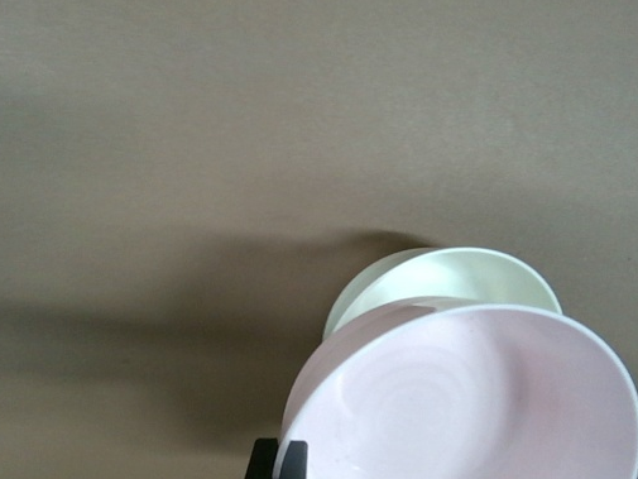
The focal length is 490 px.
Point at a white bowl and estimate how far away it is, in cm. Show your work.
Pixel: (476, 273)
Opposite edges: (338, 297), (541, 275)
Apparent size = √((541 − 338)² + (297 − 275)²) = 204 px
True size ≈ 9.4 cm
Distance = focal length × true size / apparent size = 490 × 9.4 / 204 = 22.6 cm
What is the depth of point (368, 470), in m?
0.179
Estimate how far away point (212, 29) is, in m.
0.196
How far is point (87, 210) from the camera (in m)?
0.212
